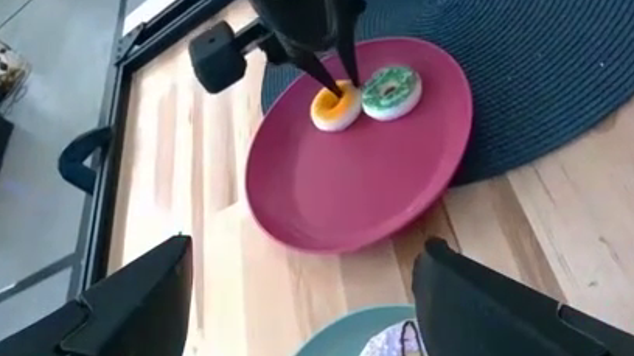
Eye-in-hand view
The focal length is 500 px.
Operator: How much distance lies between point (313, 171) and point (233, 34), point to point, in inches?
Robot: 5.2 in
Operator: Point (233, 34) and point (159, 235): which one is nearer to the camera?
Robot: point (233, 34)
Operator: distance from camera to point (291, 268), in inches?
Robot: 15.9 in
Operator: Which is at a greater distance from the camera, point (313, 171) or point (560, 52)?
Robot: point (313, 171)
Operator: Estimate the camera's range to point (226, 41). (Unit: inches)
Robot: 14.4 in
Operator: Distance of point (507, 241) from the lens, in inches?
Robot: 12.8 in
